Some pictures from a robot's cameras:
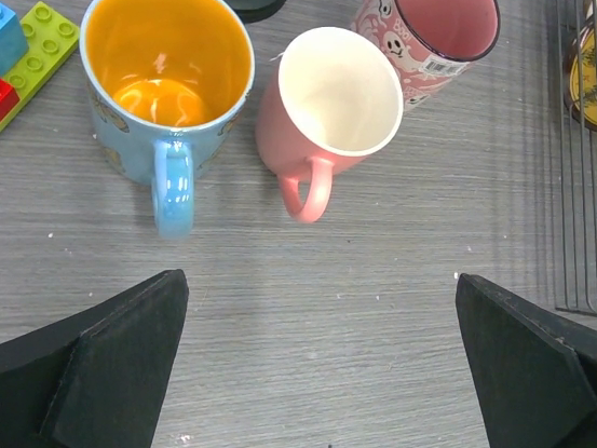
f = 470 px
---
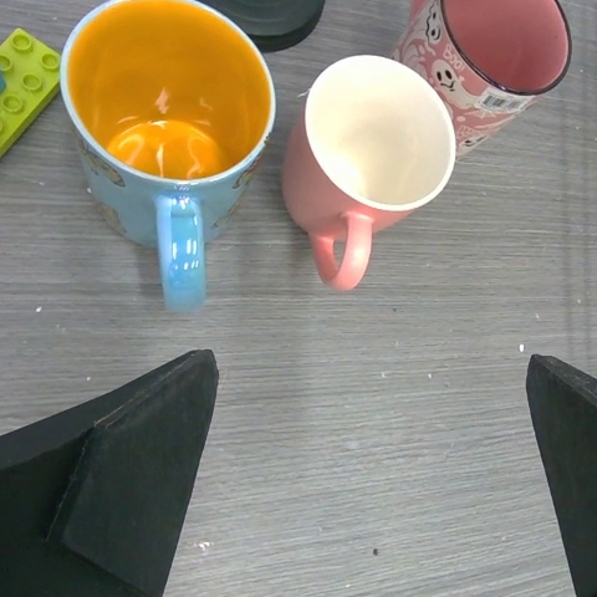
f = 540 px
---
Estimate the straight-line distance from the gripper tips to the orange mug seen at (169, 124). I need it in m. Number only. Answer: 0.240
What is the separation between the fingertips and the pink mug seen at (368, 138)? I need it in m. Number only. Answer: 0.212
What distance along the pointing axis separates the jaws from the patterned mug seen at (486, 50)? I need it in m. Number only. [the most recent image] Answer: 0.244
